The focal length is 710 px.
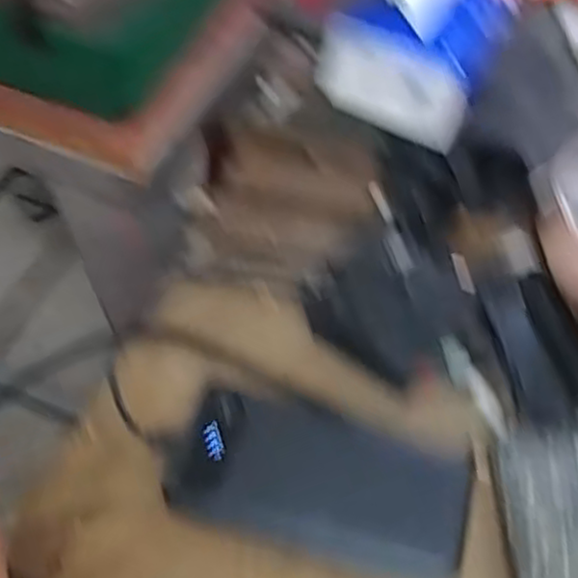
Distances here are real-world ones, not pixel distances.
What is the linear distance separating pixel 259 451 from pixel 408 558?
0.095 metres

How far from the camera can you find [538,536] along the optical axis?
36.4 centimetres

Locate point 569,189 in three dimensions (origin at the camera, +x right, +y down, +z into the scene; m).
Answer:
(0.178, -0.063, 0.441)

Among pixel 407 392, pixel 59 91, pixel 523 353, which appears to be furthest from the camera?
pixel 59 91

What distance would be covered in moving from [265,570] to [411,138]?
0.298m

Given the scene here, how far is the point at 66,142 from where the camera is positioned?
57.6cm

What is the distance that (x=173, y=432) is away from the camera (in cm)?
40.0

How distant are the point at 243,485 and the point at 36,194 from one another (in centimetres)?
115.1

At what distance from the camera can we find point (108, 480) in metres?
0.390

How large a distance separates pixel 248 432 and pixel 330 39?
0.267m

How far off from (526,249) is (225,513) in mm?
256

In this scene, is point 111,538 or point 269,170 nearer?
point 111,538

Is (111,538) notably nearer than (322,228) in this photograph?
Yes

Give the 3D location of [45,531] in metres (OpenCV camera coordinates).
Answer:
(-0.125, 0.125, 0.379)

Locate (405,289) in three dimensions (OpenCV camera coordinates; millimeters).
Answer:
(69, 0, 419)

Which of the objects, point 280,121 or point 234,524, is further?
point 280,121

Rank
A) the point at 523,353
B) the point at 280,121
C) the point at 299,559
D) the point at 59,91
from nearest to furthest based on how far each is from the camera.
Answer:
the point at 299,559 → the point at 523,353 → the point at 280,121 → the point at 59,91

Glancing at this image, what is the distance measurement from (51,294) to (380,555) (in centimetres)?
102.0

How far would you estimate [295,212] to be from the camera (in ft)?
1.589

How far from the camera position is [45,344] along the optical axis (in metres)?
1.230

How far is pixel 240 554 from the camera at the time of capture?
0.374 metres

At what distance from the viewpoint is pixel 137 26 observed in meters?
0.586

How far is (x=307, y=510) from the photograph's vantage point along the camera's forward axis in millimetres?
378
